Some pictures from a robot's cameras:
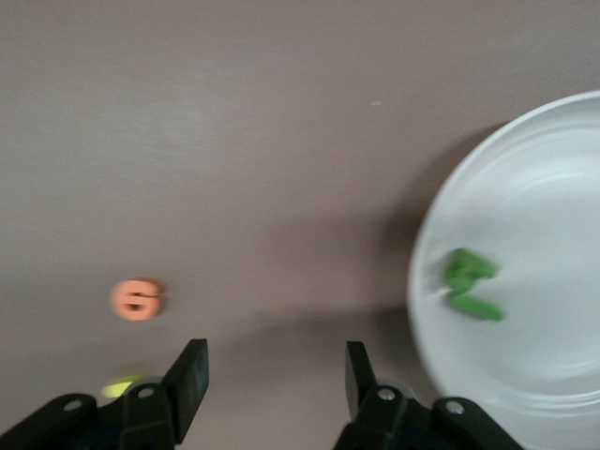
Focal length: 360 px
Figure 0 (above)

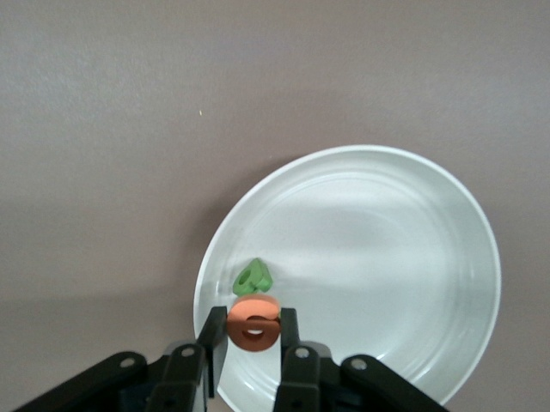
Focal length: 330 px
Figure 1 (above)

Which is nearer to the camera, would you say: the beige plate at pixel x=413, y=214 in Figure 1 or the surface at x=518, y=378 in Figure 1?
The beige plate at pixel x=413, y=214 in Figure 1, by the look of it.
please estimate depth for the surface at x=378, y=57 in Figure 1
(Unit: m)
Looks like 0.212 m.
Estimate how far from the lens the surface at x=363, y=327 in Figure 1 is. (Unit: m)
Its depth is about 0.236 m.
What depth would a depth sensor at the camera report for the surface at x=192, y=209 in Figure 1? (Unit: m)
I'd estimate 0.210 m.
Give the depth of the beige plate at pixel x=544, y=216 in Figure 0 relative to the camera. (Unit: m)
Around 0.209 m.
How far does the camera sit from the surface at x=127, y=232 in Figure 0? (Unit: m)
0.221 m.
